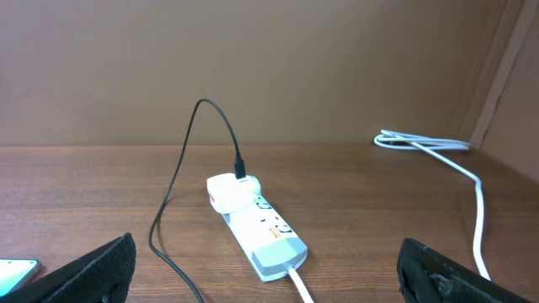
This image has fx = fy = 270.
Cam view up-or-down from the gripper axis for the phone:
down
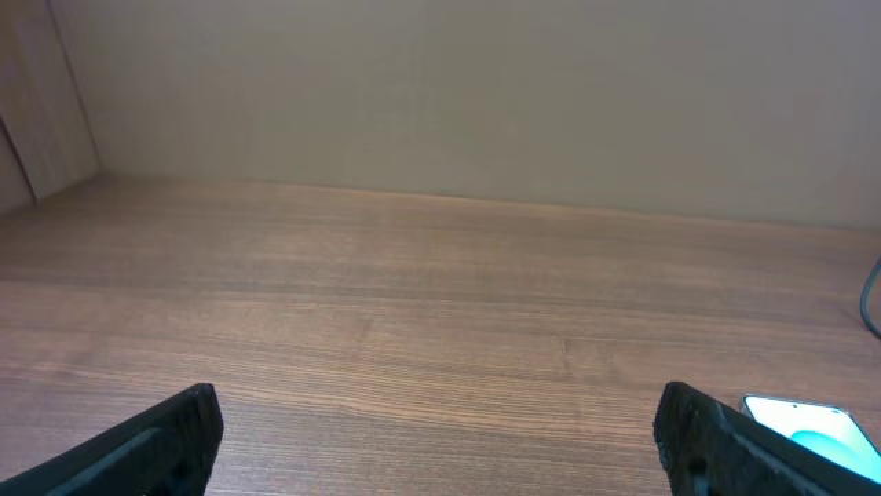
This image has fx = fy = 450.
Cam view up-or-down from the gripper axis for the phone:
down
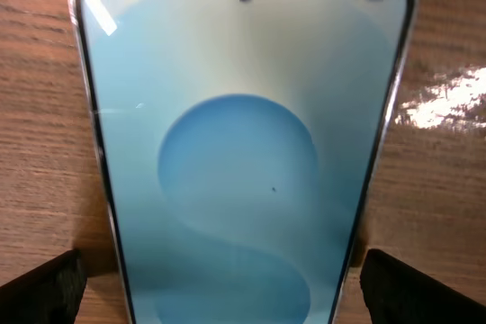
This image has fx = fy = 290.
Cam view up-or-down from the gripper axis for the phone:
up
